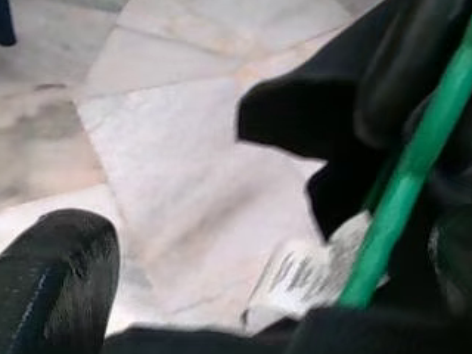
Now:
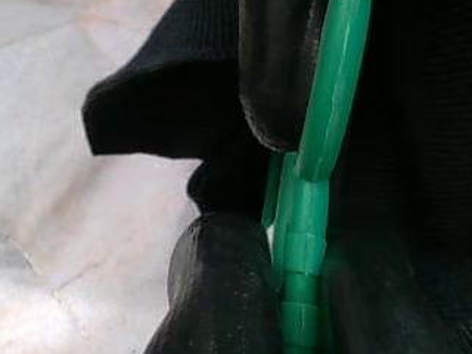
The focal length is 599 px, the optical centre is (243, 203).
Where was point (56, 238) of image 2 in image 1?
[178, 266]
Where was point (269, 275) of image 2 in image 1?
on the gripper
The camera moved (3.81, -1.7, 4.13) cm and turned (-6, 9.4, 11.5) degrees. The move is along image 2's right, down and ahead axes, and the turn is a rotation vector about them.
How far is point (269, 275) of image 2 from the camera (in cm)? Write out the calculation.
In image 1: it moves with the camera, so can't triangulate
Depth ≈ 7.3 cm
